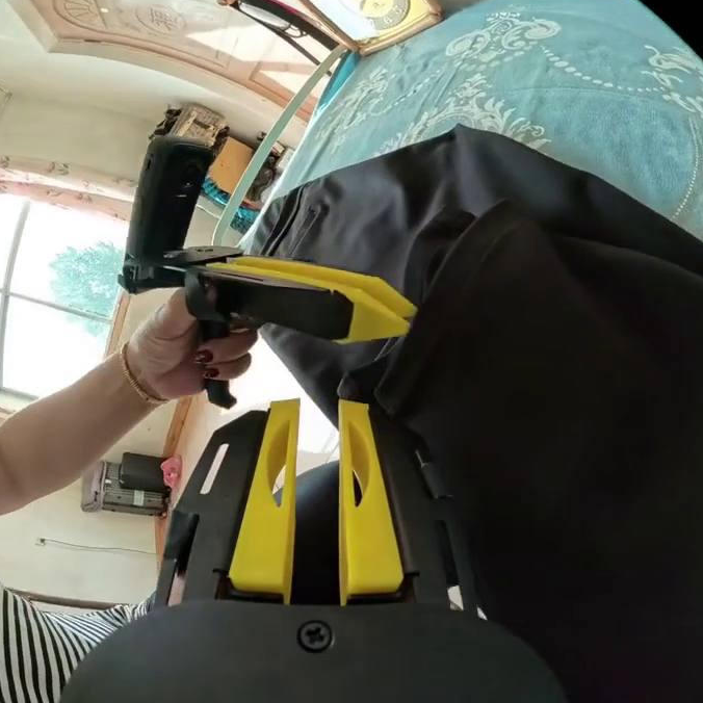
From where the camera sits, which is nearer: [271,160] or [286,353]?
[286,353]

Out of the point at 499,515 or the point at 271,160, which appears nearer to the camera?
the point at 499,515

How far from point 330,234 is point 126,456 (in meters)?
4.448

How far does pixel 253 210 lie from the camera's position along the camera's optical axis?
2.479 metres

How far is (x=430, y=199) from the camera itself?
12.88 inches

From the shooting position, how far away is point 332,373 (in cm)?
32.0

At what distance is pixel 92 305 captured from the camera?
2.714m

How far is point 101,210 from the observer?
224.9 centimetres

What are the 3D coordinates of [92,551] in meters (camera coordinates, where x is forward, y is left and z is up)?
(2.110, 3.303, -2.391)

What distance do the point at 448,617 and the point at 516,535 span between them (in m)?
0.149

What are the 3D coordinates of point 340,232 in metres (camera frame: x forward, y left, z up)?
(0.439, 0.014, 0.185)

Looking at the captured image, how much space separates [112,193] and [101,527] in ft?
13.770

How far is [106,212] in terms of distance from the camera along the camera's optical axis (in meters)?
2.294

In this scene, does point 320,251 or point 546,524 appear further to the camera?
point 320,251

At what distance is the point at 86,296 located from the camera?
2.645 metres

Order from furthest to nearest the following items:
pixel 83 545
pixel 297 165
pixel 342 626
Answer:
pixel 83 545
pixel 297 165
pixel 342 626

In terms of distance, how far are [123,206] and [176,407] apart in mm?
2624

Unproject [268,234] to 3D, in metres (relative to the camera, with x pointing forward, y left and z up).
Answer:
(0.598, 0.171, 0.259)

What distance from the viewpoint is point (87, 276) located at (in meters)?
2.559

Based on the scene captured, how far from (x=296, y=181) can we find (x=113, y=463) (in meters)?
4.520

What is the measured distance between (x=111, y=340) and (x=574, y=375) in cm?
407.8

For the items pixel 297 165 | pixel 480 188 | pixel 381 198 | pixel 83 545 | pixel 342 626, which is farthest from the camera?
pixel 83 545

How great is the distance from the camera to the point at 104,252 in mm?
2549
